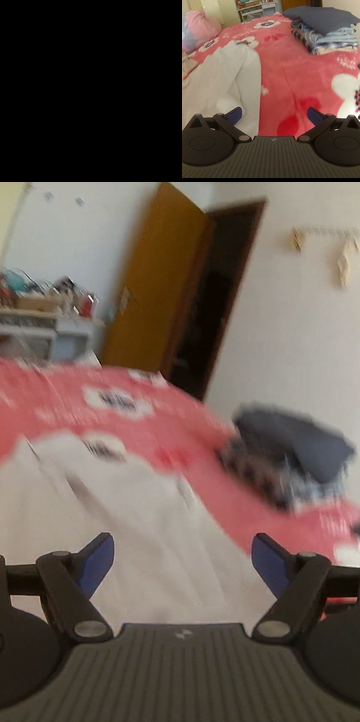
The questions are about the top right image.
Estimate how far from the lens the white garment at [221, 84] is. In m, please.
around 0.288 m
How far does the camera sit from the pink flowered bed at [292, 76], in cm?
around 26.9 cm
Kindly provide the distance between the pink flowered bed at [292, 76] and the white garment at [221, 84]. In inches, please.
around 8.4 in
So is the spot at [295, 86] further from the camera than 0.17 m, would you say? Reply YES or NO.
YES
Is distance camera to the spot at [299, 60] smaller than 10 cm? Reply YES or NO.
NO
